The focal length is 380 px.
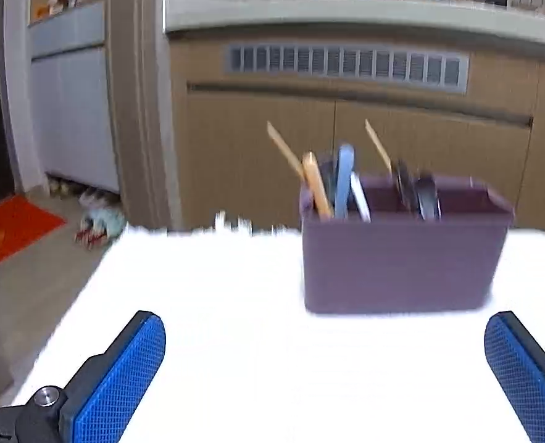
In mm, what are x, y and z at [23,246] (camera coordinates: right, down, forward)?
(-1139, 125, 1459)

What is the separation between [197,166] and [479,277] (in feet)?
3.088

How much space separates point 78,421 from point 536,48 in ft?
2.759

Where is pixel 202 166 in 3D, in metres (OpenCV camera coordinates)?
(-0.212, -0.162, 1.114)

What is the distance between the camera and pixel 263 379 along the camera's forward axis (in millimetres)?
279

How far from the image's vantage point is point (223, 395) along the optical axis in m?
0.265

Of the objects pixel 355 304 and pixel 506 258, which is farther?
pixel 506 258

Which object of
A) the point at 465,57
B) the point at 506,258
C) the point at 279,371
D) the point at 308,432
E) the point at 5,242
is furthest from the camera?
the point at 5,242

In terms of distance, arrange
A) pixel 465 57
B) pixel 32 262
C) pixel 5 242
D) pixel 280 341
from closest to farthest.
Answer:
1. pixel 280 341
2. pixel 465 57
3. pixel 32 262
4. pixel 5 242

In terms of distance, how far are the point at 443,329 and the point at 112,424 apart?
308mm

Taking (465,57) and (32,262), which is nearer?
(465,57)

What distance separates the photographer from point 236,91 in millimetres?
952

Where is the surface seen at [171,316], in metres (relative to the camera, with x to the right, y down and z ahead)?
(-0.098, 0.090, 0.347)

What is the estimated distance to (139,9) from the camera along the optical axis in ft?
2.808

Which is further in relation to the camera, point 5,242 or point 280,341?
point 5,242

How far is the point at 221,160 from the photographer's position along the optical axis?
106.7cm

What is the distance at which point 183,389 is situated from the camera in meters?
0.270

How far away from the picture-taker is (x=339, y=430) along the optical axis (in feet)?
0.759

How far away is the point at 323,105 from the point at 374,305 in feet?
2.060

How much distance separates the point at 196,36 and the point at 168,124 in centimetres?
27.3

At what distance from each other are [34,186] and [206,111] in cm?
162.9

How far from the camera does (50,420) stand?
6.4 cm

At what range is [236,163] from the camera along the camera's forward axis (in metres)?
1.047
